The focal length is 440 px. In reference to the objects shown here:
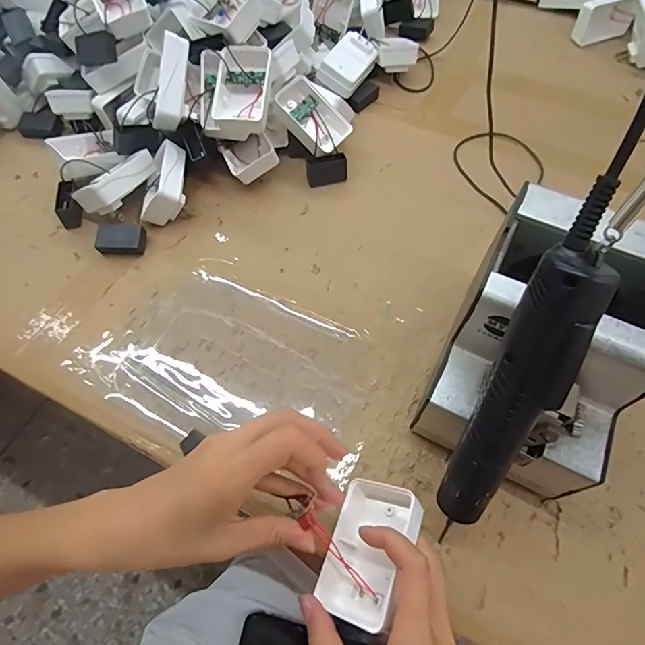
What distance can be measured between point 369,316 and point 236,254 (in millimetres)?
167

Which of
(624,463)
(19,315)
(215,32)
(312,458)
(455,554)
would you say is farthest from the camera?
(215,32)

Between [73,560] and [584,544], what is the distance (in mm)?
362

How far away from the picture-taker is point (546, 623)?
32.1 centimetres

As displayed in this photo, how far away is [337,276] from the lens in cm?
46.7

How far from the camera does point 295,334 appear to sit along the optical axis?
0.435 metres

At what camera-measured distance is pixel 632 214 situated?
0.651 ft

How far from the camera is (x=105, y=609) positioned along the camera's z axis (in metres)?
0.947

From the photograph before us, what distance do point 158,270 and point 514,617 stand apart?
0.446 m

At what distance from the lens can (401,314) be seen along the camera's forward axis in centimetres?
44.7

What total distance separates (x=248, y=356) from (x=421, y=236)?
0.796ft

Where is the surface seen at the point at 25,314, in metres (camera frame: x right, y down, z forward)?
(-0.302, -0.009, 0.444)

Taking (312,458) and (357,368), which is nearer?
(312,458)

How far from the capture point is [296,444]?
255mm

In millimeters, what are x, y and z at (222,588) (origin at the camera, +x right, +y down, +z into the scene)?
(-114, 303, 496)

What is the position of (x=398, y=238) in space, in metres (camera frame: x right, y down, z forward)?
(0.087, -0.096, 0.500)

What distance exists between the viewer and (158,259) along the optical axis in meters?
0.481

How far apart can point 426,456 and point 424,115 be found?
18.49 inches

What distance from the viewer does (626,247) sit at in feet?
1.015

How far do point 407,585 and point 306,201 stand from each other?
1.341ft

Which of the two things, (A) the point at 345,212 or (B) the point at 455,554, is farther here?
(A) the point at 345,212

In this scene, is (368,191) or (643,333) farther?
(368,191)

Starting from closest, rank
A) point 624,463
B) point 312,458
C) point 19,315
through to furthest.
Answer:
point 312,458 → point 624,463 → point 19,315
